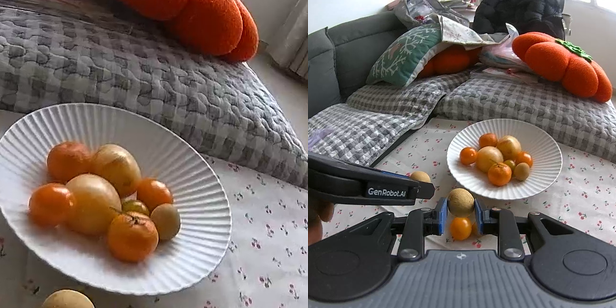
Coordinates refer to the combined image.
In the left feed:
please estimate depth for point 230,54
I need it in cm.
Point 230,54 sits about 57.2 centimetres away.
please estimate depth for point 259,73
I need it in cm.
Point 259,73 sits about 210.6 centimetres away.
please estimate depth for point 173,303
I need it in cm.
Point 173,303 sits about 28.5 centimetres away.
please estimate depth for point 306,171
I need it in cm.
Point 306,171 sits about 51.7 centimetres away.
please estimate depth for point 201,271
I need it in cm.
Point 201,271 sits about 26.9 centimetres away.
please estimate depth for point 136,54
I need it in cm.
Point 136,54 sits about 45.7 centimetres away.
